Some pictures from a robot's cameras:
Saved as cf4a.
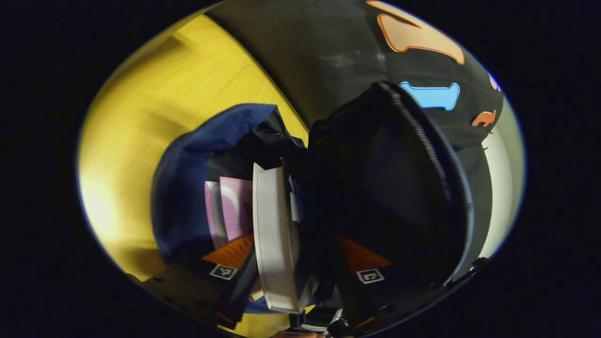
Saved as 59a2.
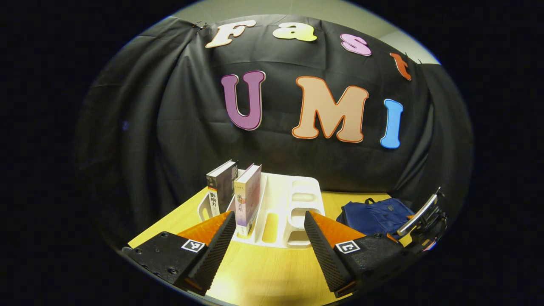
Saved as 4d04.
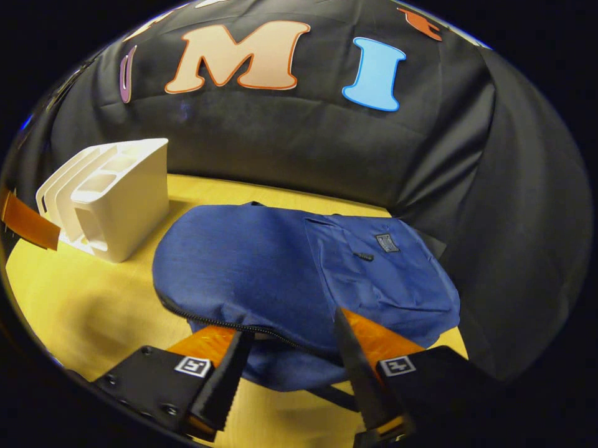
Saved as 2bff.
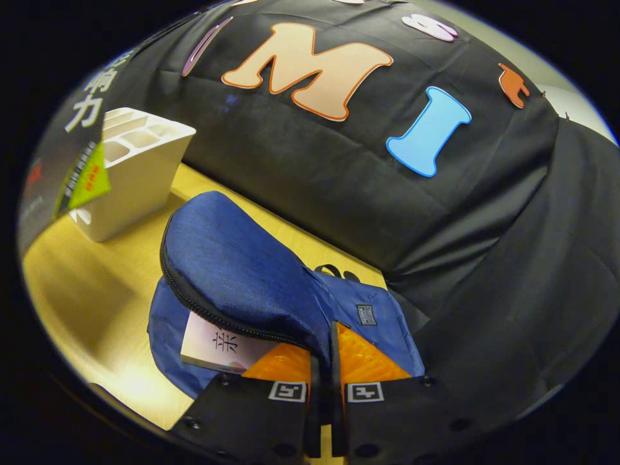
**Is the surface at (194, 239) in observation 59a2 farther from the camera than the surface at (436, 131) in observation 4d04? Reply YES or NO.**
NO.

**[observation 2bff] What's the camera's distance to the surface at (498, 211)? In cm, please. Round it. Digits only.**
46

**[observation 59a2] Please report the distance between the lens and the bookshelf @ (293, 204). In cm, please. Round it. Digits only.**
36

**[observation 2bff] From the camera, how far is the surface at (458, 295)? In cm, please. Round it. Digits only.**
58

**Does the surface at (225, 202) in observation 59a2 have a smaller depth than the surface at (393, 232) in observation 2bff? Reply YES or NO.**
YES.

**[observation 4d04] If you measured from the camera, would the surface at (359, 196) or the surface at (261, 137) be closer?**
surface at (261, 137)

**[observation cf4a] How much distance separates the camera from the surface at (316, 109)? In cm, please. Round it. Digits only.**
46

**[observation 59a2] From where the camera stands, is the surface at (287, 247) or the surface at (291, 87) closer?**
surface at (287, 247)

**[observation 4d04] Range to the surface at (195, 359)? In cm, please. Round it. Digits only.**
6

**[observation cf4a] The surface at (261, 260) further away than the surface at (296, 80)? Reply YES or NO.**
NO.

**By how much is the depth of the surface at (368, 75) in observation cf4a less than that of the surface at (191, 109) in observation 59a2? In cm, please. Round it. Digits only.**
24

